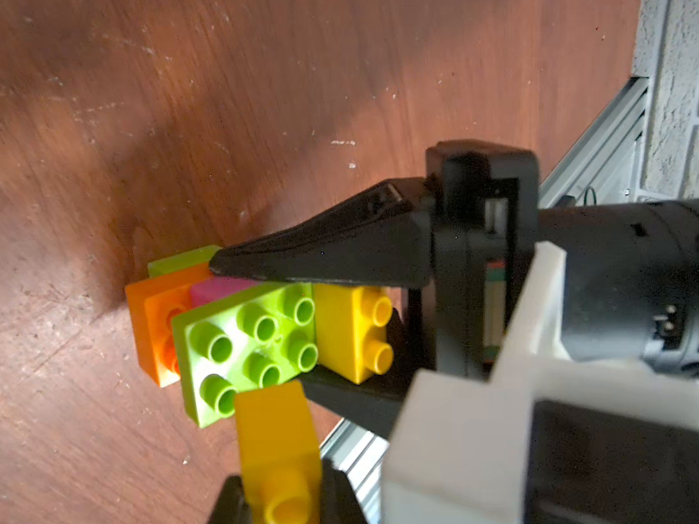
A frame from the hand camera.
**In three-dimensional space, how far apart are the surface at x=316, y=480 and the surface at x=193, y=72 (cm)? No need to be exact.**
approximately 14 cm

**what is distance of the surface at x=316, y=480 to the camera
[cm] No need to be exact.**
approximately 8 cm

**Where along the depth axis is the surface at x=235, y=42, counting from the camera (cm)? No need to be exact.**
approximately 17 cm

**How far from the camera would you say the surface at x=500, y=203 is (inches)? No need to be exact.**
approximately 5 in

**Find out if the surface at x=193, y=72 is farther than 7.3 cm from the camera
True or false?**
true

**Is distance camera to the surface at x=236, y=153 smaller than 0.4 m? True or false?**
true

